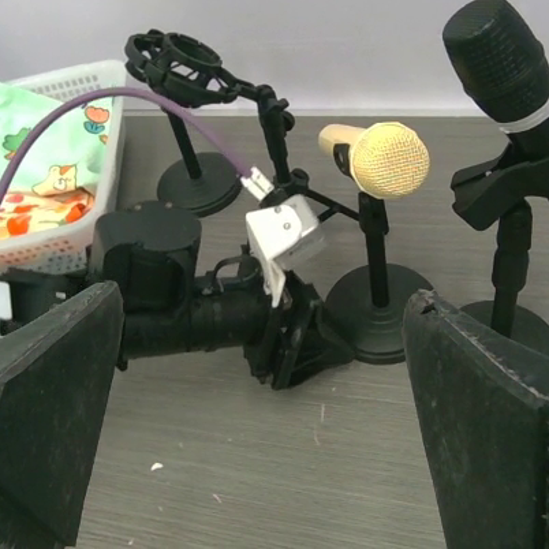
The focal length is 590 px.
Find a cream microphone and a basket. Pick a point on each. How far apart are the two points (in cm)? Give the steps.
Cream microphone: at (381, 156), depth ≈ 35.8 cm
Basket: at (47, 251), depth ≈ 63.4 cm
Offset across the image ≈ 31.6 cm
Depth offset = 63.4 - 35.8 = 27.6 cm
Distance = sqrt(offset across the image^2 + depth offset^2) = sqrt(31.6^2 + 27.6^2) = 42.0 cm
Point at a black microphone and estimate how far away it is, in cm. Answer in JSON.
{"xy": [493, 47], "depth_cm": 29.7}
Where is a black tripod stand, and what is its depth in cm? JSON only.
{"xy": [493, 186], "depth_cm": 36.4}
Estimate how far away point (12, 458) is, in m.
0.09
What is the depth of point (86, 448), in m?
0.12
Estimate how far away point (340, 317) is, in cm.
57.0
